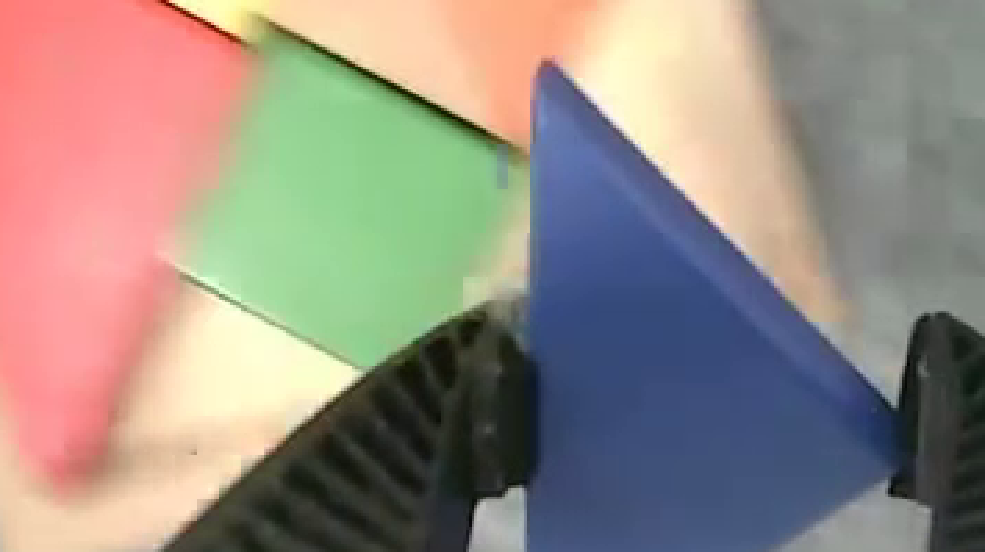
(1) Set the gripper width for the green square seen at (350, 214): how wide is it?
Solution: About 35 millimetres across.
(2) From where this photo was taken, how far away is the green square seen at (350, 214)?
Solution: Approximately 165 millimetres.
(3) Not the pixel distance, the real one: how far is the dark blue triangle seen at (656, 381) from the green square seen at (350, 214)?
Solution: That's roughly 61 millimetres.
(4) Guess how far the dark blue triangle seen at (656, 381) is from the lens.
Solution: Approximately 121 millimetres.
